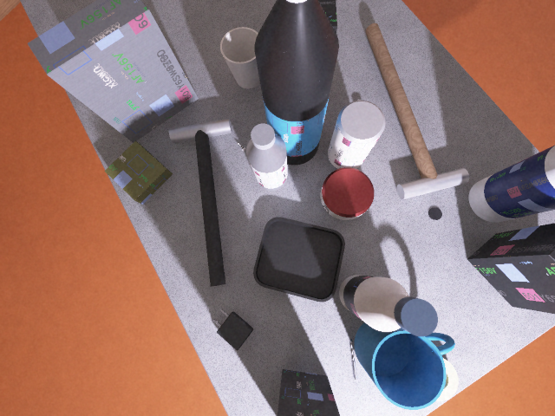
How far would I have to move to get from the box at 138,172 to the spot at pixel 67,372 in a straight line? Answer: Approx. 137.7 centimetres.
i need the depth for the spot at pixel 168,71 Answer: Approx. 45.8 centimetres.
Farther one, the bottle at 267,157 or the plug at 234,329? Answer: The plug.
